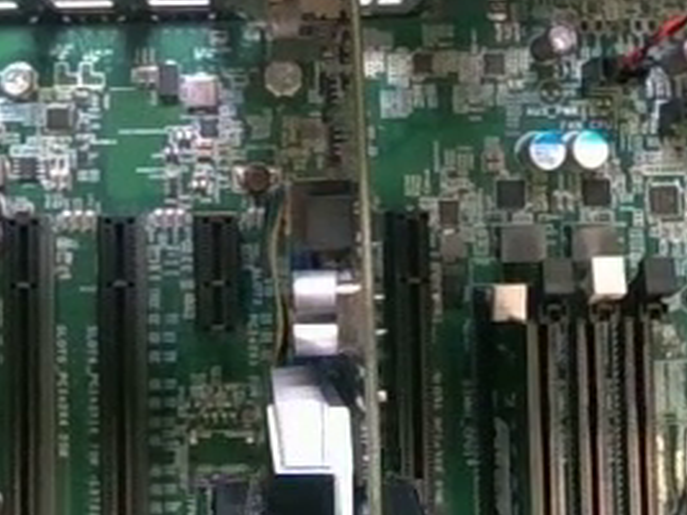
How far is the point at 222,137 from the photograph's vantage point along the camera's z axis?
0.221m

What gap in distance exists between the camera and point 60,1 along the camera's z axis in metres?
0.202

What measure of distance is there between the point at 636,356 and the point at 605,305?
1.9 centimetres

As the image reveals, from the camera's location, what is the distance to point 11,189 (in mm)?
218

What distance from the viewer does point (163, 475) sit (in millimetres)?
224

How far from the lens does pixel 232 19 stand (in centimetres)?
21.9

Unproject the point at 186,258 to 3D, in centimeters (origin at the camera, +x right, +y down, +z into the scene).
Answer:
(-3.5, 0.0, 22.2)

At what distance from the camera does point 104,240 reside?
211 millimetres

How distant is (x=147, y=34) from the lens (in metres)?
0.219

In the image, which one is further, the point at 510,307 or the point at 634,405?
the point at 634,405

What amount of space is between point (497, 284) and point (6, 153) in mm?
112

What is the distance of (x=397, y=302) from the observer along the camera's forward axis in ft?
0.729

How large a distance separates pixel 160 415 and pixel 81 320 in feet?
0.089

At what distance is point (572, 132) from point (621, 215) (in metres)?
0.021

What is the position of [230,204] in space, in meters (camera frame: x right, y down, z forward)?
(-0.025, -0.012, 0.222)

